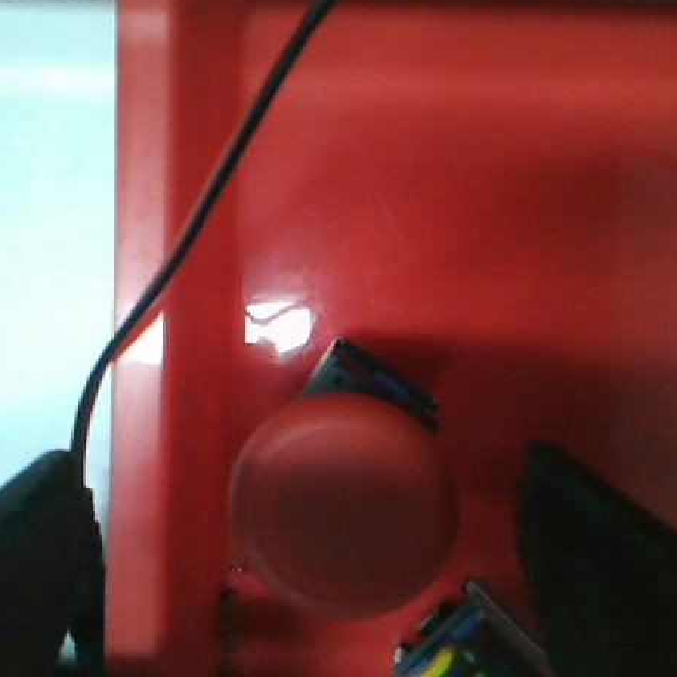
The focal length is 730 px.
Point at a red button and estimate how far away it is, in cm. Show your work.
Pixel: (343, 522)
Endpoints: (228, 505), (457, 505)
Size in pixels = 457 − 228 = 229 px
Physical size ≈ 3.7 cm
Distance = focal length × physical size ÷ size in pixels = 730 × 3.7 ÷ 229 = 11.8 cm
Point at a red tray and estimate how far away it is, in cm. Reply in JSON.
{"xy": [540, 189], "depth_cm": 18.8}
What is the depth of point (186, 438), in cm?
17.1
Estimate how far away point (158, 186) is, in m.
0.16
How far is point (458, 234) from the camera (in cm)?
18.9
